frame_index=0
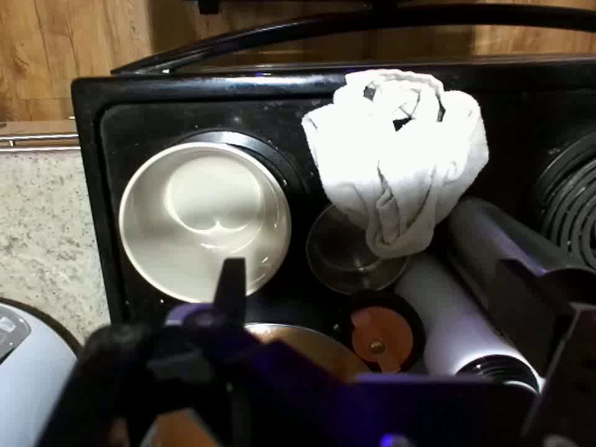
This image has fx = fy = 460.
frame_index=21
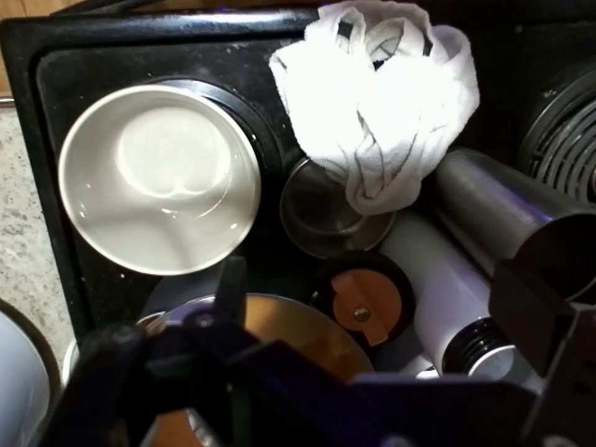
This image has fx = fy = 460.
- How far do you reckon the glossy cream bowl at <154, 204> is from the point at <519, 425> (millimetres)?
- 389 millimetres
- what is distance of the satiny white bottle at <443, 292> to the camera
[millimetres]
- 342 millimetres
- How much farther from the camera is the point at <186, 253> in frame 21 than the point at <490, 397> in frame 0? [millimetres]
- 303 millimetres
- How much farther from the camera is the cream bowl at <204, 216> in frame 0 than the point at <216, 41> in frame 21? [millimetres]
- 78 millimetres
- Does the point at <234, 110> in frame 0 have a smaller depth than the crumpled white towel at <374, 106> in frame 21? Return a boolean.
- False
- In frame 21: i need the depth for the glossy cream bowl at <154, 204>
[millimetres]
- 427 millimetres
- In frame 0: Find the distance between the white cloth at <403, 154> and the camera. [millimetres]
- 407 millimetres
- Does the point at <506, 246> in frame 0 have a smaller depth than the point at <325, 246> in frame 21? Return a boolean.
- True
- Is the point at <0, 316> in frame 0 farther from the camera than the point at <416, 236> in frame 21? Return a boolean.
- True
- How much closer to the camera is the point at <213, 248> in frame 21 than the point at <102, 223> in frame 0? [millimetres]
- 102 millimetres
